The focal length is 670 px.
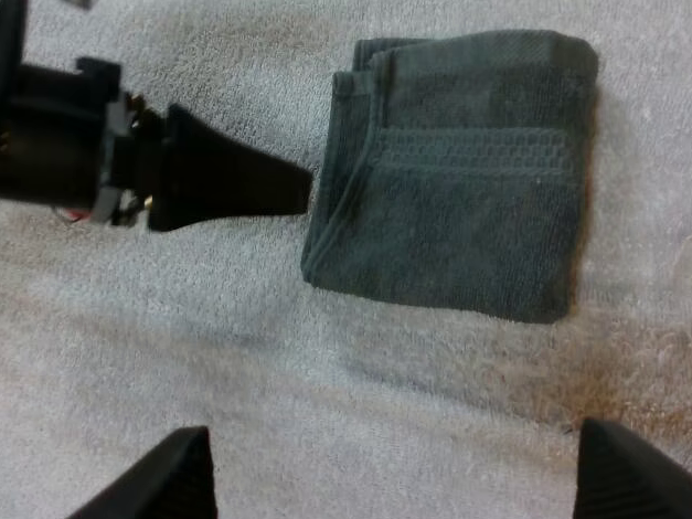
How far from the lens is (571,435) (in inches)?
13.31

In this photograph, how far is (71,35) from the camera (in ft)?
1.67

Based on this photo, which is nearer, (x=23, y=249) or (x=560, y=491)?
(x=560, y=491)

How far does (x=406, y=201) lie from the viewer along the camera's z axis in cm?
37.3

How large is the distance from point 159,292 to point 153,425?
8.6 cm

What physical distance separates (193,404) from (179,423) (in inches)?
0.60

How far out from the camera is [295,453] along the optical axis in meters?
0.39

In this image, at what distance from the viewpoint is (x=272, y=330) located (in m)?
0.41

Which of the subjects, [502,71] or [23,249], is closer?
[502,71]

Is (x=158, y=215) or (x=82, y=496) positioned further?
(x=82, y=496)

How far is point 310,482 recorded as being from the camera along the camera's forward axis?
1.266 feet

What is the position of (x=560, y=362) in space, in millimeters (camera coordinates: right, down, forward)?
(110, 53, 345)

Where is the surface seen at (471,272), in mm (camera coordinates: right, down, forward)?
(67, 7, 357)

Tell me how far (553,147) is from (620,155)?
0.04 m

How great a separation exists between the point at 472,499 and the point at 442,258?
12.7 centimetres

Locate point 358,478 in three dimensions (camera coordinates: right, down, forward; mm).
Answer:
(7, 123, 376)

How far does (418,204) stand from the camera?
37.0 cm

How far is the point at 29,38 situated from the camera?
1.721 ft

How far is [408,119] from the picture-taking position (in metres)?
0.38

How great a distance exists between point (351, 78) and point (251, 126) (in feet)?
0.26

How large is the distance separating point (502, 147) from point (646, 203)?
0.253 feet
